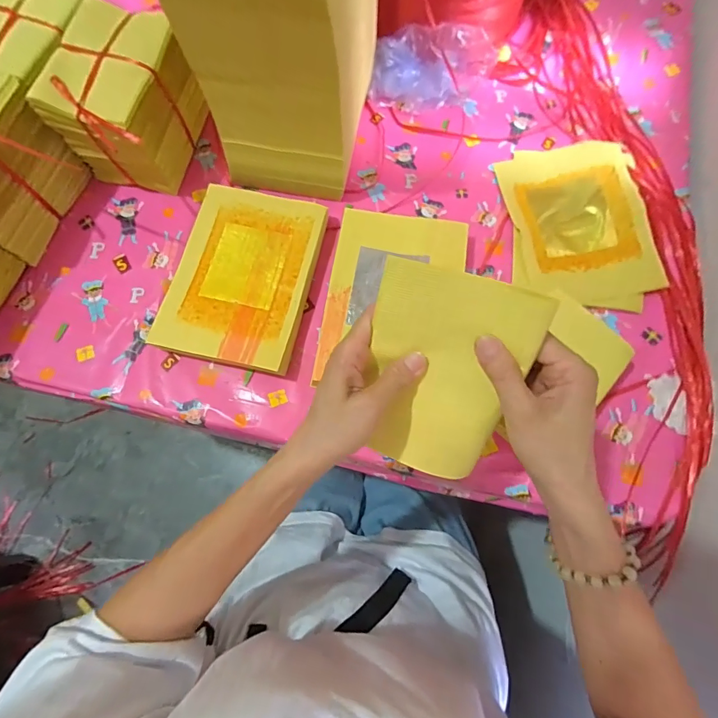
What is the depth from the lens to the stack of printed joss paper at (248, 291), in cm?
51.0
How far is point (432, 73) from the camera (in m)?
0.56
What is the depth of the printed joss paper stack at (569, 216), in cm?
53.0
